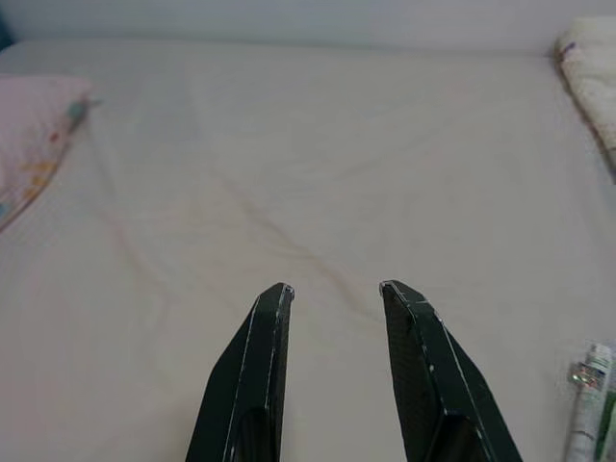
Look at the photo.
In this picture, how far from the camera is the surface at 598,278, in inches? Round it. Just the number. 19
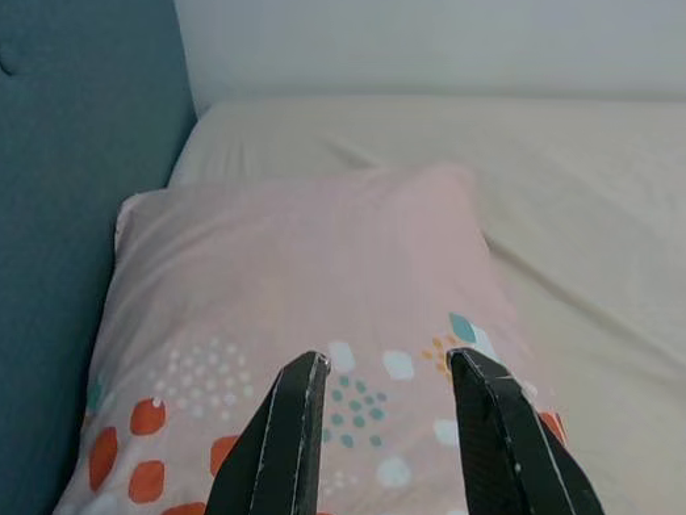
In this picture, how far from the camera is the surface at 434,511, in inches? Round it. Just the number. 11
